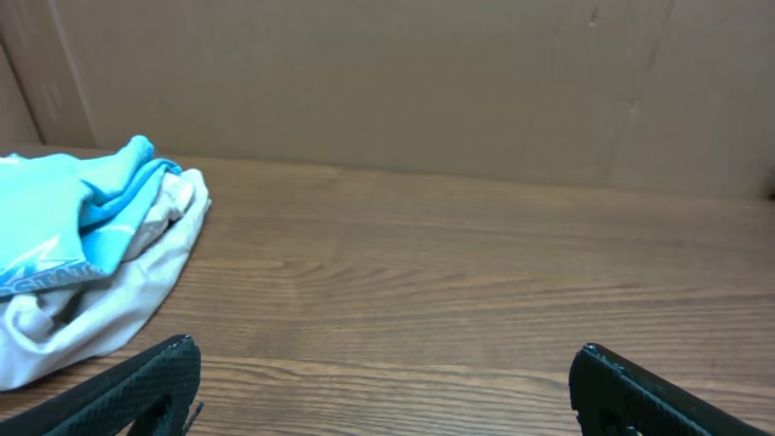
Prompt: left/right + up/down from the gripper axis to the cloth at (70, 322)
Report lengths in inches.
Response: left by 8.7 in, down by 4.4 in

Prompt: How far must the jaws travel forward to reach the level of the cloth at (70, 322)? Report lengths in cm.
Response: 14.0 cm

